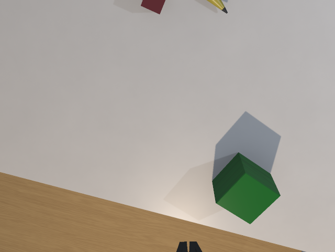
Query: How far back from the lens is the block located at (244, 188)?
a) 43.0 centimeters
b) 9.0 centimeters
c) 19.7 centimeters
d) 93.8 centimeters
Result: a)
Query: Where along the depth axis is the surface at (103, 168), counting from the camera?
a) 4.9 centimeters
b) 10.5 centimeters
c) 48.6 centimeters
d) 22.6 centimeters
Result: c)
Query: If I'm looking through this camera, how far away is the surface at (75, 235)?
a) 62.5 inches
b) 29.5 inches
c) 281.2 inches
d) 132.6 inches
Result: a)
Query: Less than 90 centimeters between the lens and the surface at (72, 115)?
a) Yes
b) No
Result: a)
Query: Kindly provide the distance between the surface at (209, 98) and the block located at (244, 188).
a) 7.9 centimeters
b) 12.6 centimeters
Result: b)
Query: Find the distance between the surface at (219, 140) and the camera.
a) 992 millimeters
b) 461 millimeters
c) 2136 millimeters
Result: b)
